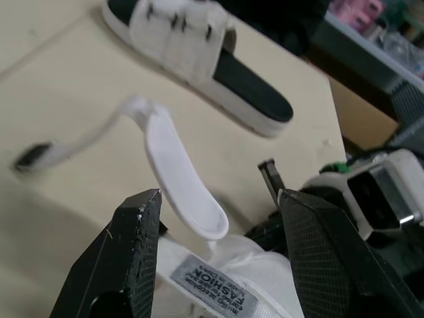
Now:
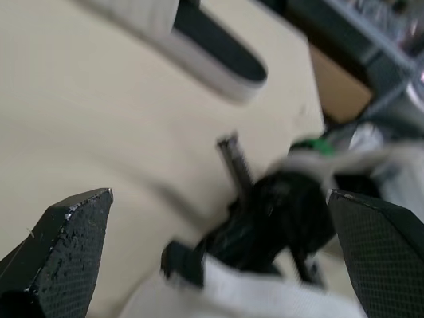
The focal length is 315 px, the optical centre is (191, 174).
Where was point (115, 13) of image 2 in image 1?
[165, 67]
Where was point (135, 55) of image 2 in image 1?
[180, 100]
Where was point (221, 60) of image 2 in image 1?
[253, 103]
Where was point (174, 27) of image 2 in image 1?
[214, 76]
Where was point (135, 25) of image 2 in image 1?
[181, 76]
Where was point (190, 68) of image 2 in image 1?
[226, 109]
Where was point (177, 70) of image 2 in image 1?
[215, 111]
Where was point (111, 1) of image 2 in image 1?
[163, 57]
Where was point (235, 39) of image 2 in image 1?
[264, 83]
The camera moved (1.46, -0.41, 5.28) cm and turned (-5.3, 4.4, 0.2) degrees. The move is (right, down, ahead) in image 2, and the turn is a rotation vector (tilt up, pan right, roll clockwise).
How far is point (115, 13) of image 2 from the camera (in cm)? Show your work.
In image 1: (165, 67)
Lens distortion: small
With the camera's turn undone = (165, 67) rotated by (5.3, -4.4, -0.2) degrees = (139, 32)
Parallax in x = 139 - 115 = 24 px
Pixels from centre = 139 - 191 = -52 px
Depth = (focal length · move right - pixels from centre · move ahead) / parallax = (315 · 1.46 - (-52) · 5.28) / 24 = (459.9 - (-274.56)) / 24 = 734.46 / 24 = 30.6 cm
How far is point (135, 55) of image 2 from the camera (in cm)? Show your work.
In image 1: (180, 100)
Lens distortion: small
With the camera's turn undone = (180, 100) rotated by (5.3, -4.4, -0.2) degrees = (155, 68)
Parallax in x = 155 - 135 = 20 px
Pixels from centre = 155 - 191 = -36 px
Depth = (focal length · move right - pixels from centre · move ahead) / parallax = (315 · 1.46 - (-36) · 5.28) / 20 = (459.9 - (-190.08)) / 20 = 649.98 / 20 = 32.5 cm
